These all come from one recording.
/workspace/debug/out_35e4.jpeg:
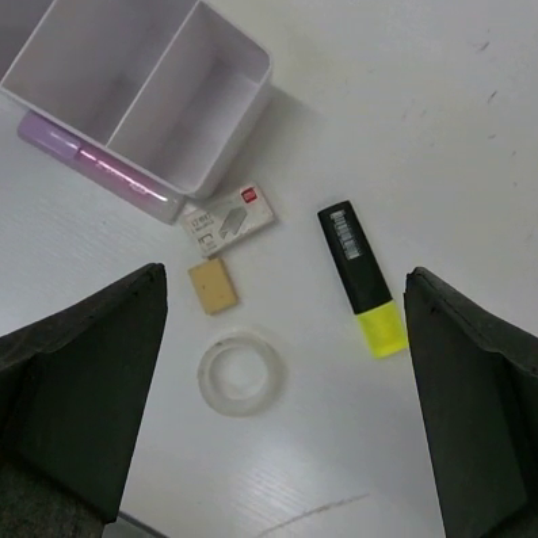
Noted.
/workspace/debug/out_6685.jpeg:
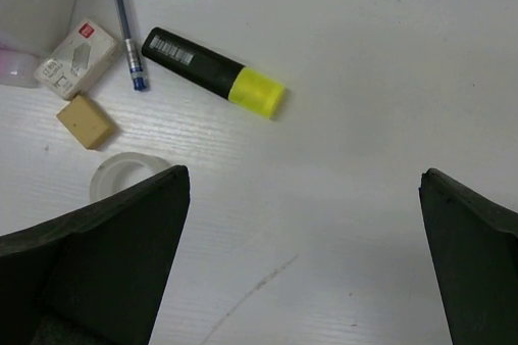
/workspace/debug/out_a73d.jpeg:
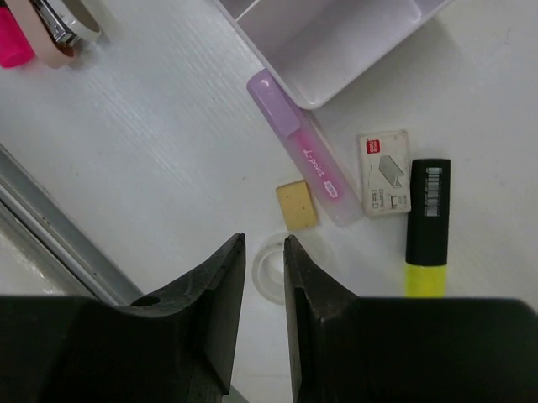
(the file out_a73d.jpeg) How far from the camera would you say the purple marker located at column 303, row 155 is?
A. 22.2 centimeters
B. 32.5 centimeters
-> A.
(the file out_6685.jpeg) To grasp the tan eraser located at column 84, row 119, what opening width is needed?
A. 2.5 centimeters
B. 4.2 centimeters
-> A.
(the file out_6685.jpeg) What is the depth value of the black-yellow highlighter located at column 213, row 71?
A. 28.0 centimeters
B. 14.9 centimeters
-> A.
